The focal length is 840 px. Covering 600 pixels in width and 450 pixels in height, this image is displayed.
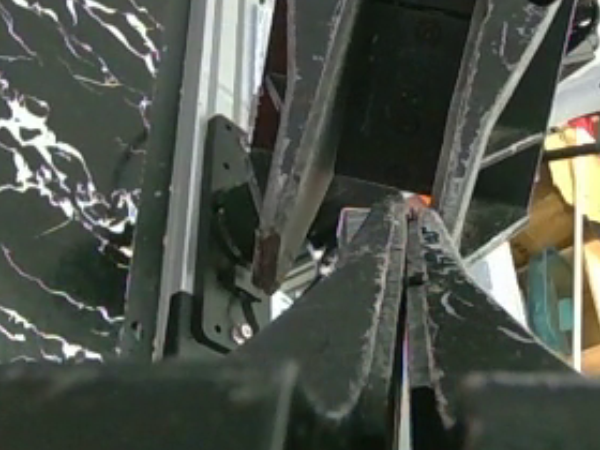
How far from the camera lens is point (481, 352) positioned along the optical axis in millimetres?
84

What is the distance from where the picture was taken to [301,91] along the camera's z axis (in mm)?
176

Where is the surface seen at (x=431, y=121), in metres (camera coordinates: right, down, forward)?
(0.035, -0.027, 0.218)

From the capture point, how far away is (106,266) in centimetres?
54.0

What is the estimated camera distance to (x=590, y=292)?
8.649 ft

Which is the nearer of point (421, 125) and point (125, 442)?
point (125, 442)

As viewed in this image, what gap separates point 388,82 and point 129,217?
382 millimetres

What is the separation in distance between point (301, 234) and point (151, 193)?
442 millimetres

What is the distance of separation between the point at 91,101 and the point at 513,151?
1.414ft

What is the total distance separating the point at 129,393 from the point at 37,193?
1.633ft

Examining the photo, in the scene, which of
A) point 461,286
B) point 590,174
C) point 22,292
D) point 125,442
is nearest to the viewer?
point 125,442

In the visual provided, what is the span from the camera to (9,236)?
1.612 feet

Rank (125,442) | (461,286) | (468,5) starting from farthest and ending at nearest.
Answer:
(468,5), (461,286), (125,442)

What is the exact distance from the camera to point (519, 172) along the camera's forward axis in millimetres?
217

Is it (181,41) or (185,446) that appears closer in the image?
(185,446)

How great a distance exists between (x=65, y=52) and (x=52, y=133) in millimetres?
71

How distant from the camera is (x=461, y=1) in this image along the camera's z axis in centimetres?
20.6

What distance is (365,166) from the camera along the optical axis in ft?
0.738

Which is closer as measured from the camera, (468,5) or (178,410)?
(178,410)

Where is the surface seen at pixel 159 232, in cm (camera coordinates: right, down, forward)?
(-9.5, 0.4, 59.7)

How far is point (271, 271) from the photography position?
0.168 metres

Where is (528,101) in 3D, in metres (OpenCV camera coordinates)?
(0.059, -0.032, 0.209)

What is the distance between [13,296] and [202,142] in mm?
215
